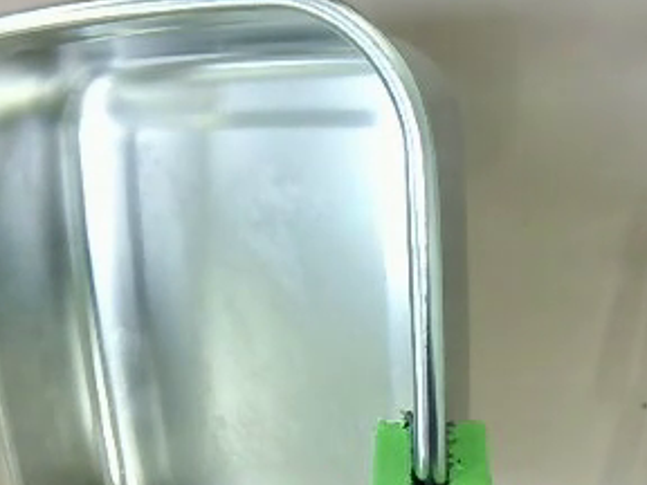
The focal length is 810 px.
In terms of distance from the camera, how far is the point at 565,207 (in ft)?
1.051

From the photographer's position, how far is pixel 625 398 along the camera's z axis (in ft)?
1.072

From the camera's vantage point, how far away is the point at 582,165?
0.315 metres

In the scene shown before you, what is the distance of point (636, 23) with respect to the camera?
298 mm

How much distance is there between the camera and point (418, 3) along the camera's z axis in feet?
1.059

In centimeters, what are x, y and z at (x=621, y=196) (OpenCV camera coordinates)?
(11.9, -1.8, 31.3)

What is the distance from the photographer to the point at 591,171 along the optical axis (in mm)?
315

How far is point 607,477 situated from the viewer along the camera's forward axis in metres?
0.335

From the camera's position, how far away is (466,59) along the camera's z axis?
1.054ft

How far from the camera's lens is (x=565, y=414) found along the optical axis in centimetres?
33.6

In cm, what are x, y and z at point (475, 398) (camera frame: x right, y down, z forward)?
(6.5, 6.8, 34.6)

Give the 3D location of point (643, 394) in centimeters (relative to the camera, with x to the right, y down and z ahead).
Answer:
(13.5, 6.5, 32.4)
